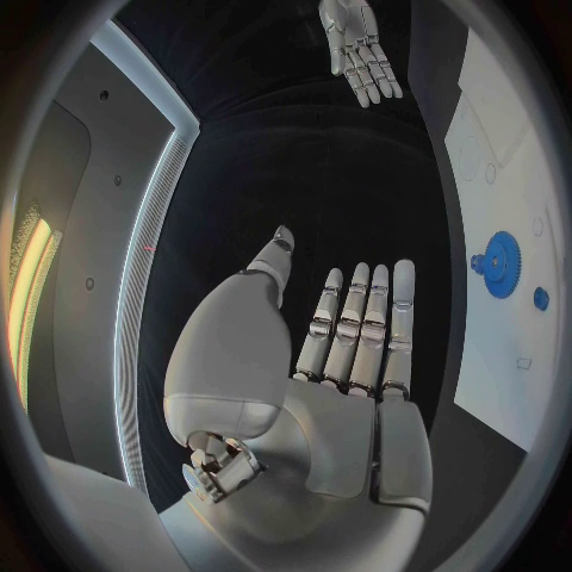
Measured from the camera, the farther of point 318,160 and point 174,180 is point 174,180.
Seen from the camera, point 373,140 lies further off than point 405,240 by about 0.093 m.
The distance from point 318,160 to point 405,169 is 0.369 m.
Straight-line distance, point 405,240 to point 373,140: 0.402 m.
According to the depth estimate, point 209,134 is 1.139 m from the camera.
